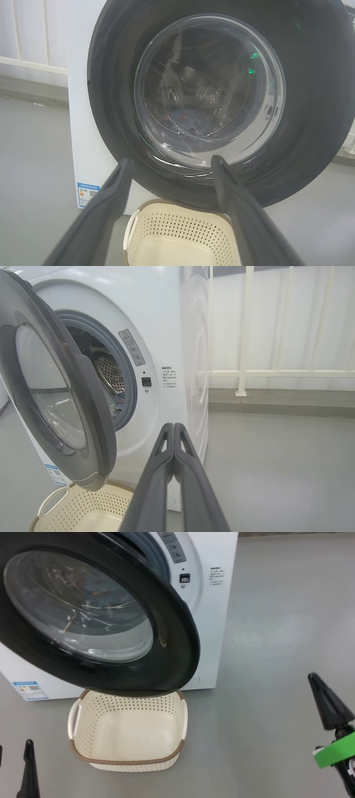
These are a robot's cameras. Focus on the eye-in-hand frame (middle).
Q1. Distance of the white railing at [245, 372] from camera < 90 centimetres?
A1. No.

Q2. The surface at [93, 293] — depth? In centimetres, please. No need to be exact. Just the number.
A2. 37

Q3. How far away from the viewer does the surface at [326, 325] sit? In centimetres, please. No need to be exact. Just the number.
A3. 112

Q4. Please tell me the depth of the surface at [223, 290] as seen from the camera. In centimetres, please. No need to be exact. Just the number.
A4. 120

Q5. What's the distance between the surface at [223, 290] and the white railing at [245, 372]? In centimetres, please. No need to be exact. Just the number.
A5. 54

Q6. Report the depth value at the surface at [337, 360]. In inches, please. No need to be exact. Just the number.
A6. 46

